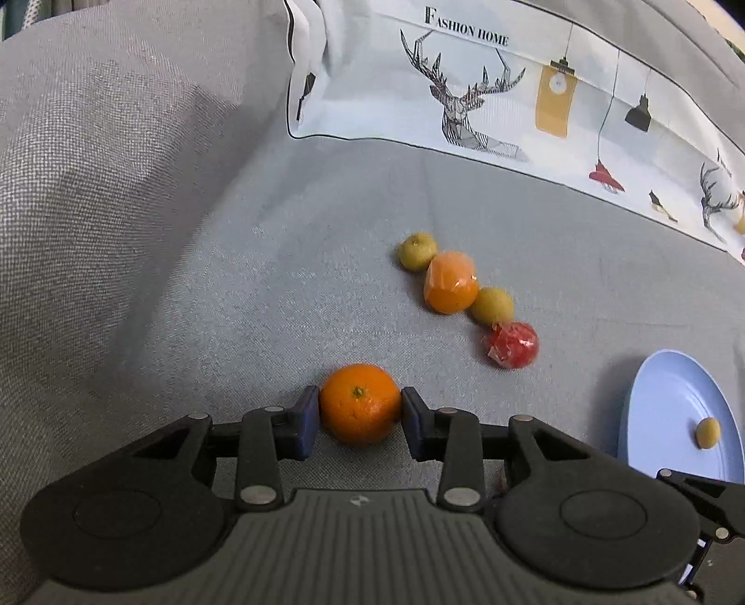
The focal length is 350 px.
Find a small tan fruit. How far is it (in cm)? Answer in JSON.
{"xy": [417, 251], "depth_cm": 22.4}
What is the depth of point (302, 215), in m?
0.257
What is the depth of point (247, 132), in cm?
20.3
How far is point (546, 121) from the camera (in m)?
0.414
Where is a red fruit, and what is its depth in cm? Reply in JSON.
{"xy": [513, 345], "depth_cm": 18.8}
